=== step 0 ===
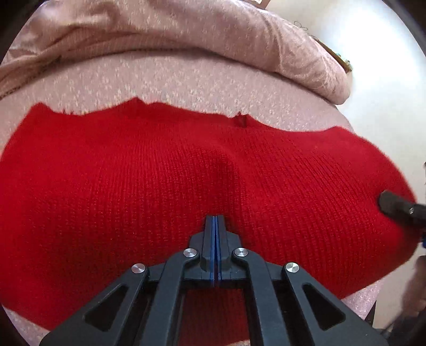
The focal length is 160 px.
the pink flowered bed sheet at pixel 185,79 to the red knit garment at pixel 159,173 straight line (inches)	7.6
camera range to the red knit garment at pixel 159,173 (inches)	4.6
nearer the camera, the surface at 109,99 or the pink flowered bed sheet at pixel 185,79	surface at 109,99
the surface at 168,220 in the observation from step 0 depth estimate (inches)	4.0
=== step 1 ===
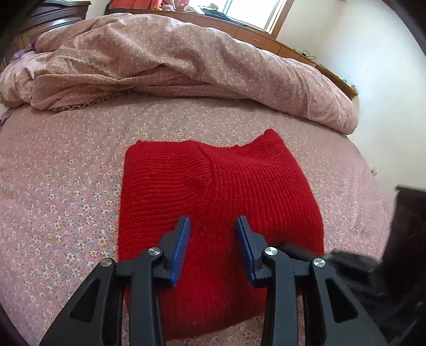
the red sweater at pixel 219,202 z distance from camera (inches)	5.3
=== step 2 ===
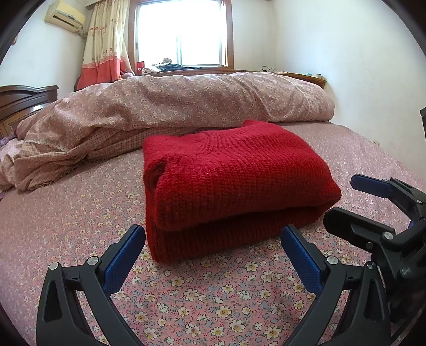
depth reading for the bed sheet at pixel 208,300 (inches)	4.3
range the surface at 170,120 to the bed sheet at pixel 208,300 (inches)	13.6
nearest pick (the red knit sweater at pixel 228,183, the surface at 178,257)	red knit sweater at pixel 228,183
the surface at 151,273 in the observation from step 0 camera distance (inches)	2.7
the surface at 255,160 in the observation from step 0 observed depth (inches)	5.7
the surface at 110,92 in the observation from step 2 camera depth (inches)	11.7
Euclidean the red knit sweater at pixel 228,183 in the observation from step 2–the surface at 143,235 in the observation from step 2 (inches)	2.9
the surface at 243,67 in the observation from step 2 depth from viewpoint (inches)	85.8
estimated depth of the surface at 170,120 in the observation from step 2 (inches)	13.6
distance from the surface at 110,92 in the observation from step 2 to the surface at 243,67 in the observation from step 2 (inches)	101.1
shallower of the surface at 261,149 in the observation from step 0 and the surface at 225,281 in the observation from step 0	surface at 225,281 in the observation from step 0
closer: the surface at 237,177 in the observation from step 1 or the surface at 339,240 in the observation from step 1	surface at 237,177 in the observation from step 1
